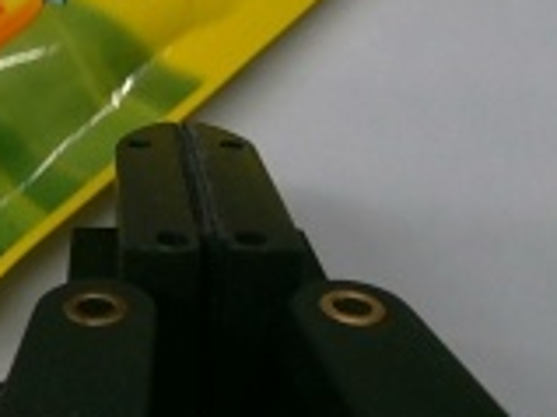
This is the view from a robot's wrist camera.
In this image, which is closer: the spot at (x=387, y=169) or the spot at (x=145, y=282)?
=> The spot at (x=145, y=282).
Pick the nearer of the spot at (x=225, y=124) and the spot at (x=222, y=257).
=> The spot at (x=222, y=257).
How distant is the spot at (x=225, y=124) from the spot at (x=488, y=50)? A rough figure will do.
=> Approx. 5 centimetres.
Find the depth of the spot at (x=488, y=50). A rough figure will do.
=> Approx. 16 centimetres.
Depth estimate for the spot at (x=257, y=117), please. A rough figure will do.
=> Approx. 15 centimetres.
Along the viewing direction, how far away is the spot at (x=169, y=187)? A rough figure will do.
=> Approx. 9 centimetres.
